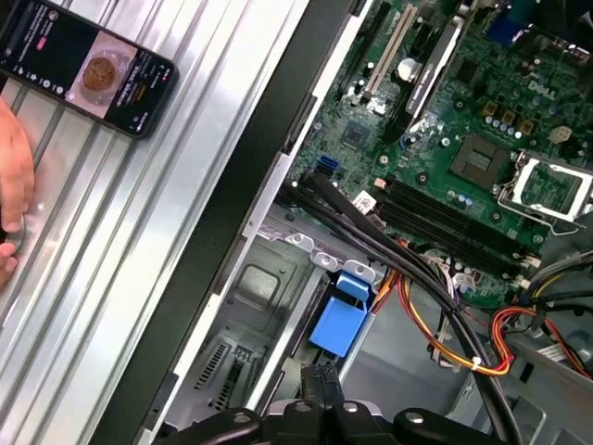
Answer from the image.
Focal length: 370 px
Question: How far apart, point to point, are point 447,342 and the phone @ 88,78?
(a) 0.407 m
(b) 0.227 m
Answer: a

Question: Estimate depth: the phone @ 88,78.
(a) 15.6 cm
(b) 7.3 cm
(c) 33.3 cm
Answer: c

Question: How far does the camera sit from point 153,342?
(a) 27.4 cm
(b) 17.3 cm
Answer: b

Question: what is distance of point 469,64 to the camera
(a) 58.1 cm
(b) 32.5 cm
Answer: b

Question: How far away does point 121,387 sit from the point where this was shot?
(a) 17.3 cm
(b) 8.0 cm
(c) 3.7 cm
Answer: a

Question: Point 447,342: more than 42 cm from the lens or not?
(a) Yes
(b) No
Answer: b

